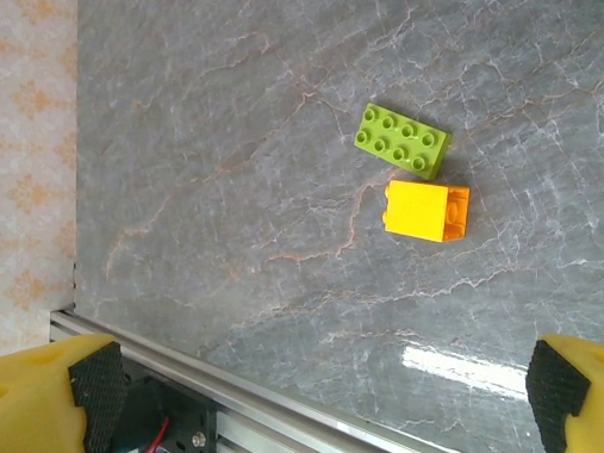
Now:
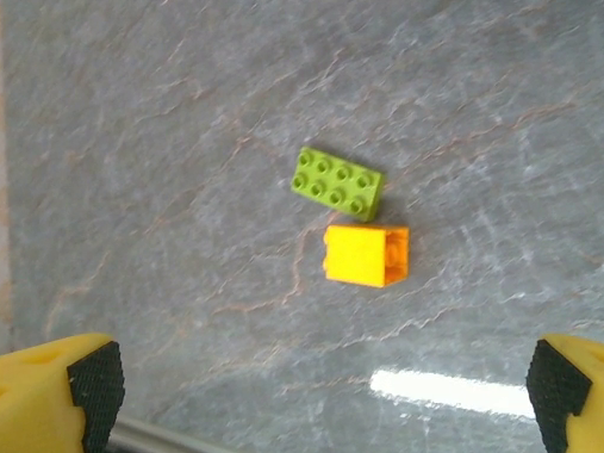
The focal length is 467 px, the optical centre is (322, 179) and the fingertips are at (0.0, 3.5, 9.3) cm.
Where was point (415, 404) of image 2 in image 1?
[461, 360]
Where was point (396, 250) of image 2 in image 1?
[456, 209]
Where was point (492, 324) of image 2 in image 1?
[548, 288]
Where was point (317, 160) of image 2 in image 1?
[382, 116]
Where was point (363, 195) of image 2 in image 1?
[426, 153]
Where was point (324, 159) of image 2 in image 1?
[390, 115]
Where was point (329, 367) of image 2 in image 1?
[378, 319]
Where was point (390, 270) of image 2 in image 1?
[449, 227]
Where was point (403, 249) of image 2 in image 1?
[463, 209]
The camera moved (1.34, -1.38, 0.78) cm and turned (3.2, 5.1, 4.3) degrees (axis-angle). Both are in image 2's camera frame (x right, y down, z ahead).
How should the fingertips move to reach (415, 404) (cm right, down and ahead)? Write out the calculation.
Match in image 1: (461, 360)
Lens distortion: small
With the camera's turn undone = (461, 360) rotated by (-3.2, -5.1, -4.3) degrees = (433, 376)
Disparity in y = 376 - 404 = -28 px
Pixels from centre = 376 - 179 = 197 px
Depth = (focal length * move down - pixels from centre * move ahead) / disparity = (467 * (-1.38) - 197 * 0.78) / (-28) = (-644.46 - 153.66) / (-28) = -798.12 / (-28) = 28.5 cm
Right of the camera = (x - centre x) * depth / focal length = (415 - 322) * 28.5 / 467 = 5.7 cm
Down from the camera = (y - centre y) * depth / focal length = (404 - 179) * 28.5 / 467 = 13.7 cm
From the fingertips = (right, down, depth) - fingertips = (5.7, 13.7, 28.5) - (0.0, 3.5, 9.3) = (5.7, 10.2, 19.2) cm
Would closing now pinch that exact spot? no
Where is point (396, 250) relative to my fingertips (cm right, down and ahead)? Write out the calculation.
Match in image 1: (456, 209)
Lens distortion: small
With the camera's turn undone = (456, 209) rotated by (-3.2, -5.1, -4.3) degrees = (415, 226)
Disparity in y = 226 - 250 = -24 px
Pixels from centre = 226 - 179 = 47 px
Depth = (focal length * move down - pixels from centre * move ahead) / disparity = (467 * (-1.38) - 47 * 0.78) / (-24) = (-644.46 - 36.66) / (-24) = -681.12 / (-24) = 28.4 cm
Right of the camera = (x - centre x) * depth / focal length = (396 - 322) * 28.4 / 467 = 4.5 cm
Down from the camera = (y - centre y) * depth / focal length = (250 - 179) * 28.4 / 467 = 4.3 cm
From the fingertips = (right, down, depth) - fingertips = (4.5, 4.3, 28.4) - (0.0, 3.5, 9.3) = (4.5, 0.8, 19.1) cm
Would closing now pinch that exact spot? no
